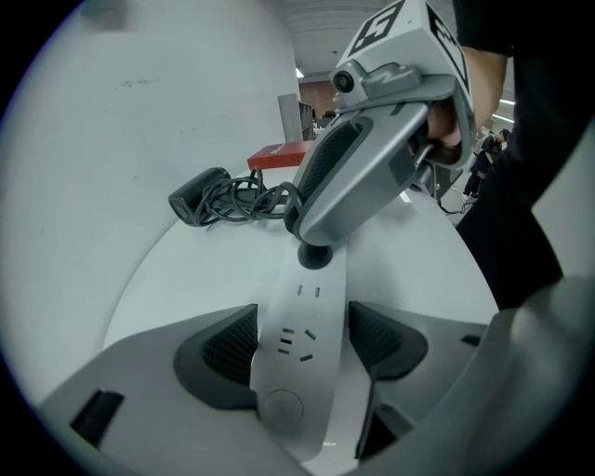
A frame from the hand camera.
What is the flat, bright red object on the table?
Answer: It looks like a red box.
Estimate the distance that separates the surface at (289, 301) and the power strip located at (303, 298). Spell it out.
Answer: One centimetre
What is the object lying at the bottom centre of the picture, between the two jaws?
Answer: It is a white power strip with several sockets.
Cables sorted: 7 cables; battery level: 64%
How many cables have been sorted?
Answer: 7 cables
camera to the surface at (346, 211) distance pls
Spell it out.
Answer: Seven centimetres
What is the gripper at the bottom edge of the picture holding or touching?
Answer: A white power strip.
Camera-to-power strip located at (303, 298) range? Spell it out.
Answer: Nine centimetres
